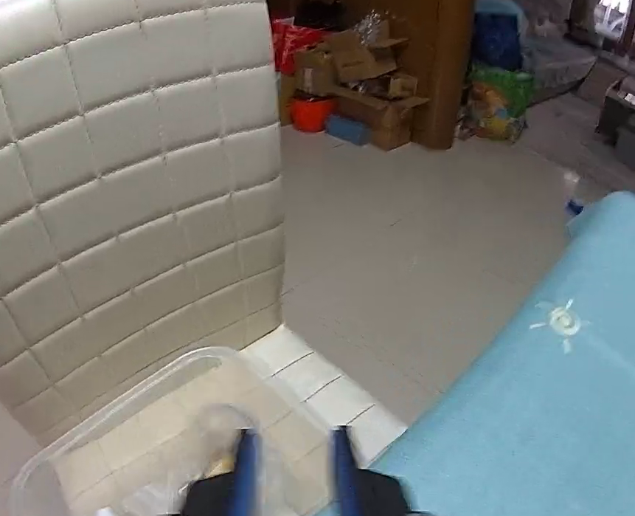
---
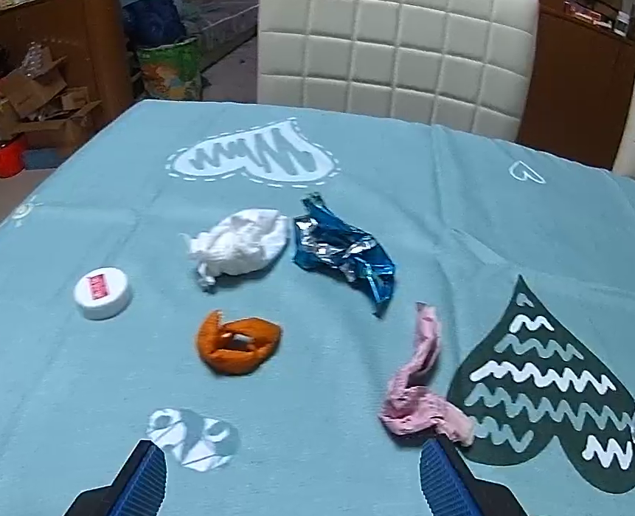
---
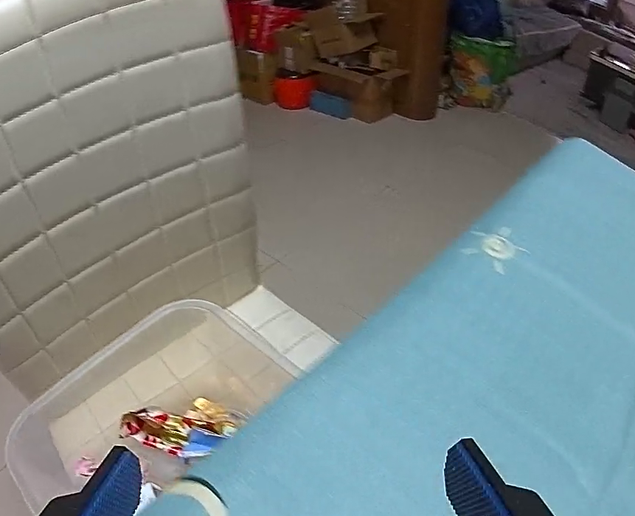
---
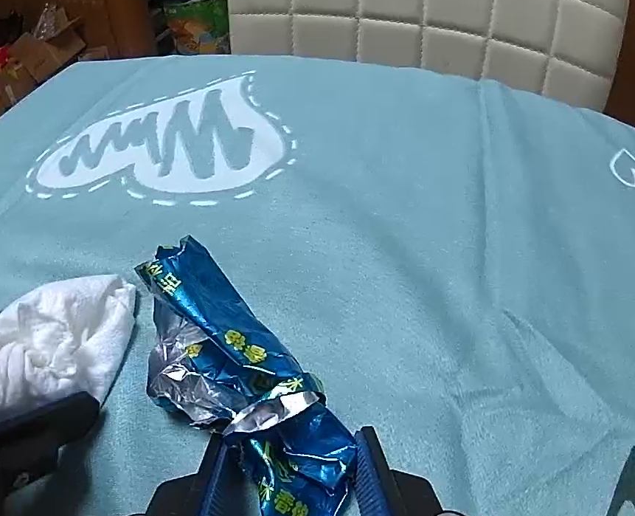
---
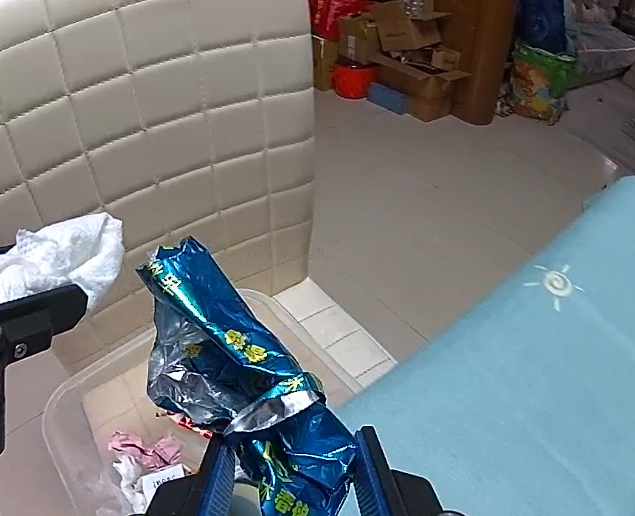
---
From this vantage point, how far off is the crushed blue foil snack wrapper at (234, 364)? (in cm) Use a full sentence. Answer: The distance from the camera to the crushed blue foil snack wrapper at (234, 364) is 10.8 centimetres.
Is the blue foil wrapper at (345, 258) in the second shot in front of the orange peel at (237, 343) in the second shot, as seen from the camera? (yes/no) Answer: no
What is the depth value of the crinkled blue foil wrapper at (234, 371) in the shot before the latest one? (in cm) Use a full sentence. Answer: The camera is separated from the crinkled blue foil wrapper at (234, 371) in the shot before the latest one by 11.1 centimetres.
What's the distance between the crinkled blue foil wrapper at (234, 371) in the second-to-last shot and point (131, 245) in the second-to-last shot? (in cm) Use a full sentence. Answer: Measured point to point, the crinkled blue foil wrapper at (234, 371) in the second-to-last shot and point (131, 245) in the second-to-last shot are 10.2 centimetres apart.
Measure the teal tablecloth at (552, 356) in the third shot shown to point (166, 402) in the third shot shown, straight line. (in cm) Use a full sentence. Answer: A string stretched from the teal tablecloth at (552, 356) in the third shot shown to point (166, 402) in the third shot shown would measure 43.4 centimetres.
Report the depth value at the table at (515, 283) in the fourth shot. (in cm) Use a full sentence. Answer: Seen from the camera, the table at (515, 283) in the fourth shot lies at a depth of 16.8 centimetres.
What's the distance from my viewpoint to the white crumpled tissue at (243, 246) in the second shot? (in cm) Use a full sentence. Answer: Along the camera's viewing axis, the white crumpled tissue at (243, 246) in the second shot is 29.1 centimetres out.
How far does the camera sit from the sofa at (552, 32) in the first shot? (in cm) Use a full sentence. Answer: The scene depth at the sofa at (552, 32) in the first shot is 391.1 centimetres.
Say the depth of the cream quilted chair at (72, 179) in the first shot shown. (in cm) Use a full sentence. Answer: Looking through the camera, the cream quilted chair at (72, 179) in the first shot shown is about 35.0 centimetres away.
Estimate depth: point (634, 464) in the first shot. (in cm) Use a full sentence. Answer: The photo places point (634, 464) in the first shot at a depth of 18.7 centimetres.
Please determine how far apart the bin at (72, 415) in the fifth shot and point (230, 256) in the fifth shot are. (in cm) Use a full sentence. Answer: In the real scene, the bin at (72, 415) in the fifth shot and point (230, 256) in the fifth shot are separated by 28.0 centimetres, point to point.
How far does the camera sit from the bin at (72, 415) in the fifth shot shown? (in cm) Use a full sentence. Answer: The estimated depth of the bin at (72, 415) in the fifth shot shown from the camera is 38.0 centimetres.
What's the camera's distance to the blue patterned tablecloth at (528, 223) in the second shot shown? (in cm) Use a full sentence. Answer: The photo places the blue patterned tablecloth at (528, 223) in the second shot shown at a depth of 38.6 centimetres.
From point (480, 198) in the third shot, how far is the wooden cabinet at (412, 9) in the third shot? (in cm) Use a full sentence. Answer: In the real scene, point (480, 198) in the third shot and the wooden cabinet at (412, 9) in the third shot are separated by 95.1 centimetres, point to point.
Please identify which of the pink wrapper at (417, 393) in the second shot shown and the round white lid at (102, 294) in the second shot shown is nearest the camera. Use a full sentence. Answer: The nearer to the camera, of the pink wrapper at (417, 393) in the second shot shown and the round white lid at (102, 294) in the second shot shown, is the pink wrapper.
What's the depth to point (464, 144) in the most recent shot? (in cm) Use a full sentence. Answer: Seen from the camera, point (464, 144) in the most recent shot lies at a depth of 198.0 centimetres.
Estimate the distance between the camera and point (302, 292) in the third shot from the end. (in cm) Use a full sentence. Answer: The range from the camera to point (302, 292) in the third shot from the end is 133.6 centimetres.
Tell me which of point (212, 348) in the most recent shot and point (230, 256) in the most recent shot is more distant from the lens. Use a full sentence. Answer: Of point (212, 348) in the most recent shot and point (230, 256) in the most recent shot, the one with the larger depth is point (230, 256) in the most recent shot.
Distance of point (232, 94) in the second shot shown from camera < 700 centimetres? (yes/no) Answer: yes
